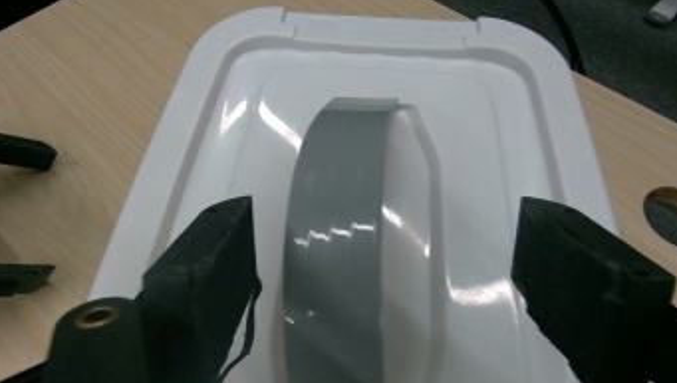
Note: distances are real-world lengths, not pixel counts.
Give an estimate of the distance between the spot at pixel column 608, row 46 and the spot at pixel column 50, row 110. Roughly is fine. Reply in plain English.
Best guess: 147 cm.

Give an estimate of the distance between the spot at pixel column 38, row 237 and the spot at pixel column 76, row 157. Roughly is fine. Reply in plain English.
Best guess: 7 cm.

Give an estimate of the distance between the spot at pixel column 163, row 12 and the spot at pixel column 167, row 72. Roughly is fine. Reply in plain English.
Best guess: 8 cm.

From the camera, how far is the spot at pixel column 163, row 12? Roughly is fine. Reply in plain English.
Close to 42 cm.

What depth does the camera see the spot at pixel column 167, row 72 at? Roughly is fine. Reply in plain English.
About 38 cm.

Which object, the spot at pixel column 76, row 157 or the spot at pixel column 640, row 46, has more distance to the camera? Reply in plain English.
The farther one is the spot at pixel column 640, row 46.

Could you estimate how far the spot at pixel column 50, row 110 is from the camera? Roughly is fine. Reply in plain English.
36 cm, roughly.

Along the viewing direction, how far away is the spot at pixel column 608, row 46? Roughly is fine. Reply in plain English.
The spot at pixel column 608, row 46 sits about 130 cm away.

